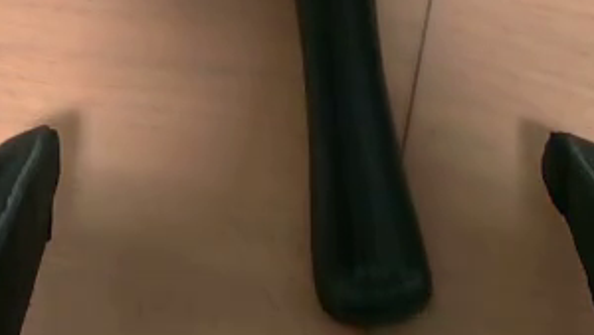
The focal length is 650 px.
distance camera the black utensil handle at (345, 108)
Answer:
13.6 cm
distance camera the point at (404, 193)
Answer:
13.4 cm
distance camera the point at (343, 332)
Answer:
13.0 cm
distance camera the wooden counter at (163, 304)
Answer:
13.0 cm
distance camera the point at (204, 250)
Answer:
13.4 cm
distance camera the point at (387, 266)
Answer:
12.5 cm
